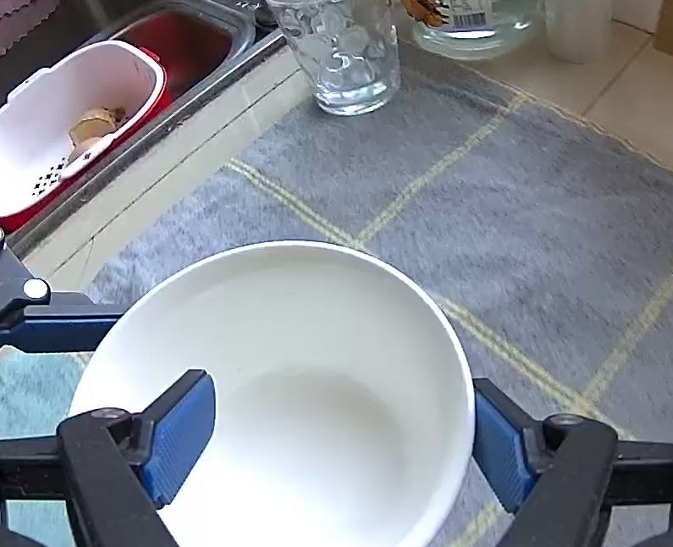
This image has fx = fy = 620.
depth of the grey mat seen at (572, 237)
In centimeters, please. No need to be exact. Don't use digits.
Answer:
thirty-one centimetres
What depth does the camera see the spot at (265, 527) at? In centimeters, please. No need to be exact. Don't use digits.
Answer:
fifteen centimetres
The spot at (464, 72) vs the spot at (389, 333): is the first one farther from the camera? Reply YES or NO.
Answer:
YES
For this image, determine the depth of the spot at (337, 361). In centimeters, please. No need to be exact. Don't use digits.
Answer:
sixteen centimetres
